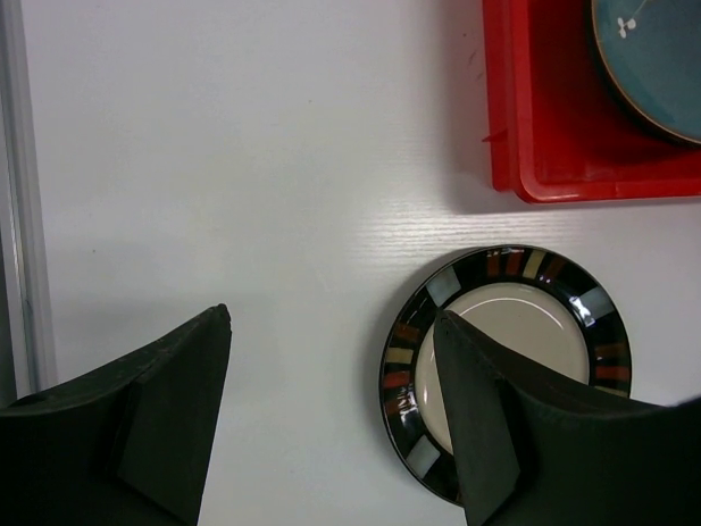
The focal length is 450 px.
The point at (474, 387) lies at roughly ten centimetres from the camera.
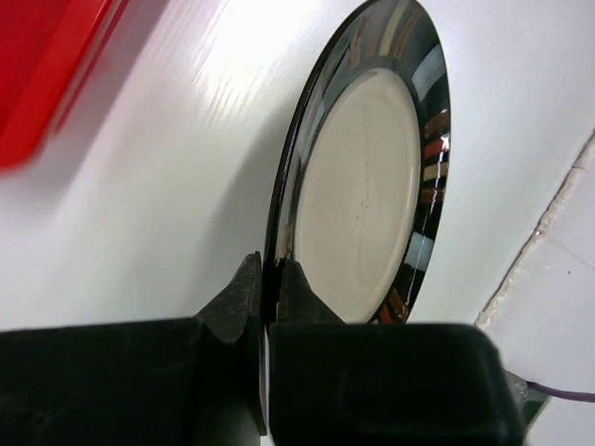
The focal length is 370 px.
The point at (214, 37) lies at roughly twenty-four centimetres from the camera.
